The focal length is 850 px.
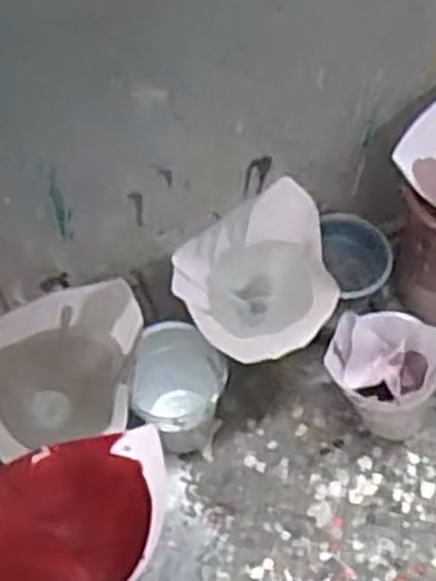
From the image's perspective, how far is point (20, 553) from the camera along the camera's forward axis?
508 millimetres

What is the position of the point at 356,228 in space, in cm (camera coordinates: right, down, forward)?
(11.0, -5.0, 67.1)

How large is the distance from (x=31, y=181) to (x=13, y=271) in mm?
82

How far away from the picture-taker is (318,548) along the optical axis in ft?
2.074

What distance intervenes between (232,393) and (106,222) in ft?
0.701

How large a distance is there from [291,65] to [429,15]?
4.06 inches

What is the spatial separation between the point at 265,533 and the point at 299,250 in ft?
0.695

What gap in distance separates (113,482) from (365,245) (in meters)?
0.298

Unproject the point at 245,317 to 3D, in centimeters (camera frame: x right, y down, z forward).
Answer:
(2.2, 2.0, 65.5)

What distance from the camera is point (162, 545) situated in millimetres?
632

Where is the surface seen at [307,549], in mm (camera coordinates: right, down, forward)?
(66, 190, 631)

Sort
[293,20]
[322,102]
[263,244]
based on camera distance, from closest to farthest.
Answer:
[293,20] → [322,102] → [263,244]

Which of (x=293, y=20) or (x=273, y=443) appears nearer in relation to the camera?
(x=293, y=20)

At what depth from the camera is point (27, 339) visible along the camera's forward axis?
1.930 ft

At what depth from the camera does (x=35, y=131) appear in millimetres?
447

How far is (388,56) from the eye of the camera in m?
0.546

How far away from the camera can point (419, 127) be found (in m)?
0.589

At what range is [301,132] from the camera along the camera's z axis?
56.8cm

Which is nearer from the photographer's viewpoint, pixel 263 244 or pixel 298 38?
pixel 298 38

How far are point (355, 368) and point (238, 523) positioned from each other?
0.149 meters

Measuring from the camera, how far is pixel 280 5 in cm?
45.9

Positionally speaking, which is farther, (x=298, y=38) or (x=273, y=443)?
(x=273, y=443)

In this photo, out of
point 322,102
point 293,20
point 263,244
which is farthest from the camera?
point 263,244
